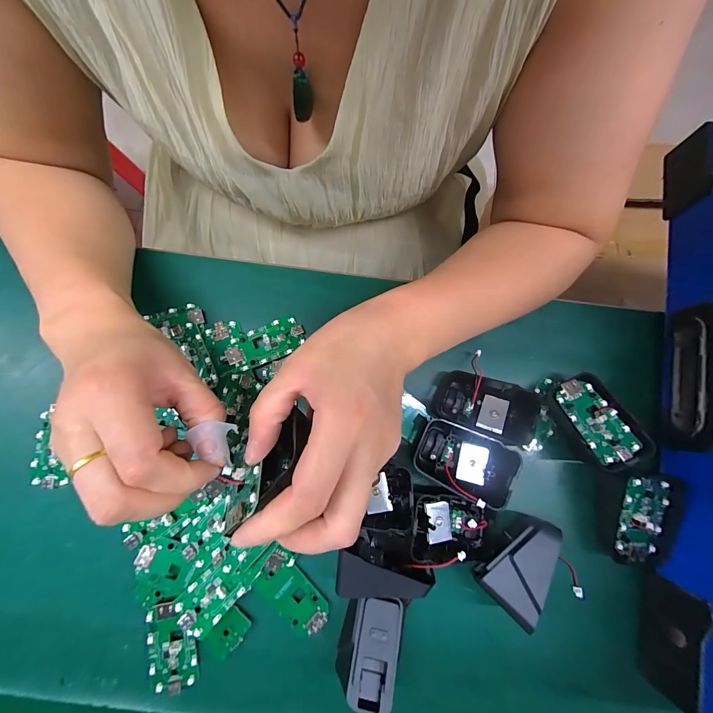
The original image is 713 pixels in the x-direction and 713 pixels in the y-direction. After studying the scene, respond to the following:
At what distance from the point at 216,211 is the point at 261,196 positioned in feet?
0.380

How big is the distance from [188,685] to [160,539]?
10.5 cm

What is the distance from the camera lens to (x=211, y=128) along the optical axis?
186mm

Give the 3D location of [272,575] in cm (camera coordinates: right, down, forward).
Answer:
(-6.3, 16.5, 24.3)

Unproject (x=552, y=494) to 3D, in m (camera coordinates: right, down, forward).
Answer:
(0.165, 0.116, 0.271)

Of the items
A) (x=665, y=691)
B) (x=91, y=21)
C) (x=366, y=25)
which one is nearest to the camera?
(x=366, y=25)

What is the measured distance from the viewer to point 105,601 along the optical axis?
0.240m

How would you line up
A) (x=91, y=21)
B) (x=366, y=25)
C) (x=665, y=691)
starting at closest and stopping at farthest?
(x=366, y=25)
(x=91, y=21)
(x=665, y=691)

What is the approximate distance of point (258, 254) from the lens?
33.9 cm

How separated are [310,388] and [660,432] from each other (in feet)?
0.948

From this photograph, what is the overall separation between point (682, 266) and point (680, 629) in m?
0.268

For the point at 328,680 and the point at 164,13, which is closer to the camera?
the point at 164,13

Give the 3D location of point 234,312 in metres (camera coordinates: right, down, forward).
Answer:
(-0.107, -0.039, 0.281)

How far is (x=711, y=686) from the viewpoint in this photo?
0.642 feet

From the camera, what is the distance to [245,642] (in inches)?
9.29

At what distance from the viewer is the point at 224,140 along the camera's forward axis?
0.633 feet

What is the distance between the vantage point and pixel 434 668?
24.4 cm

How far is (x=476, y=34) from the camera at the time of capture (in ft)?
0.489

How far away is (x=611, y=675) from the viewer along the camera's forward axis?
0.240 meters

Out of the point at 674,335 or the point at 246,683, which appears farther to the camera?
the point at 674,335

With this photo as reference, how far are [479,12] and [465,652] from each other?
393 mm

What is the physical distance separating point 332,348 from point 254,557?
0.169 m

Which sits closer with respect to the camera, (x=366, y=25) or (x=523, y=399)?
(x=366, y=25)
